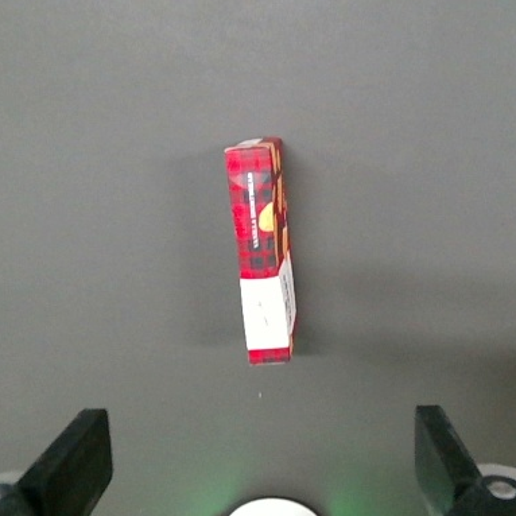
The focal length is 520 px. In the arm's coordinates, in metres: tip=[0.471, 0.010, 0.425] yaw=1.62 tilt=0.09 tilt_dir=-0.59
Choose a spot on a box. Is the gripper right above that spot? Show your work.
Box: pixel (253, 162)
Going straight down, the gripper lands at: (304, 199)
Offset right in the picture ≈ -0.042 m
Offset up in the picture ≈ 0.048 m
Picture right, in the arm's axes = (cos(yaw), sin(yaw)) = (cos(1.62), sin(1.62)) = (-0.049, 0.999)
Picture up, in the arm's axes = (-sin(yaw), cos(yaw)) = (-0.999, -0.049)
Move = offset right · picture right + offset up · picture up = -0.042 · (-0.049, 0.999) + 0.048 · (-0.999, -0.049) = (-0.046, -0.044) m
Goal = tip + move = (0.471, 0.010) + (-0.046, -0.044) = (0.425, -0.034) m
Length of the move = √((-0.046)² + (-0.044)²) = 0.064 m
Lined up (within 0.02 m)? 0.064 ≥ 0.02, so no
